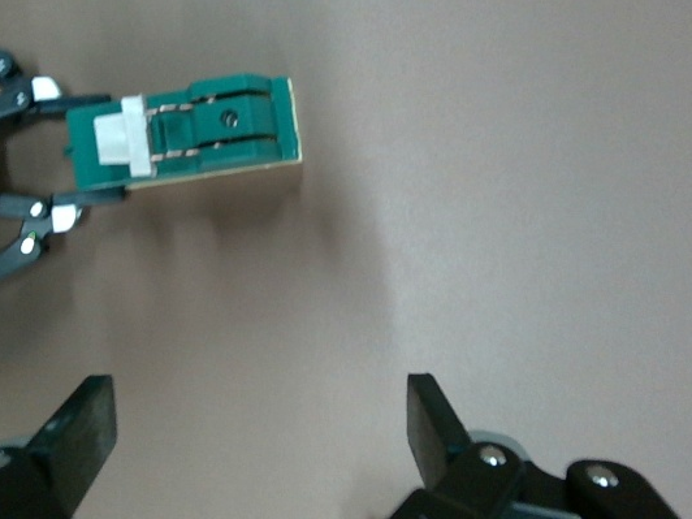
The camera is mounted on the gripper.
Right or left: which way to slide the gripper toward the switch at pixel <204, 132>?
left
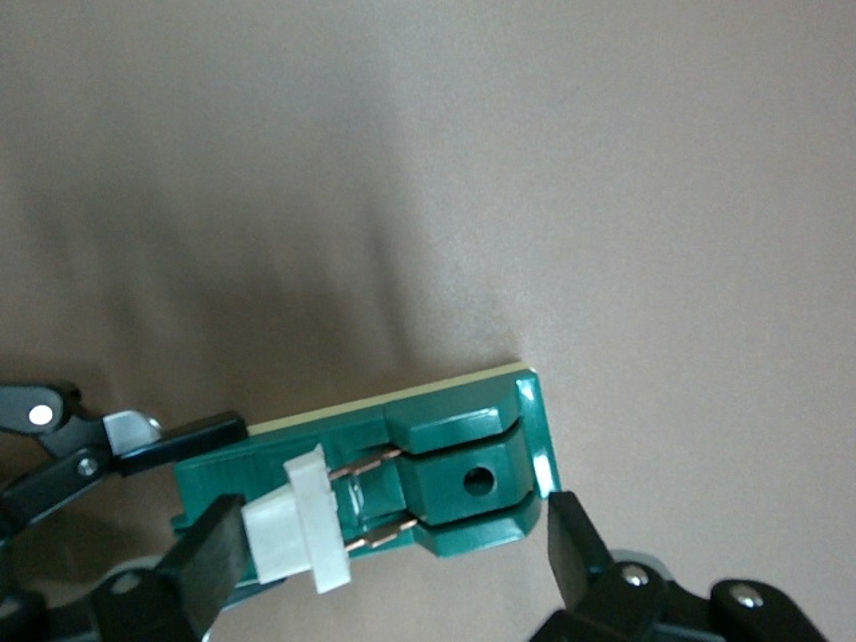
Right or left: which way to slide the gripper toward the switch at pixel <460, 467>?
right
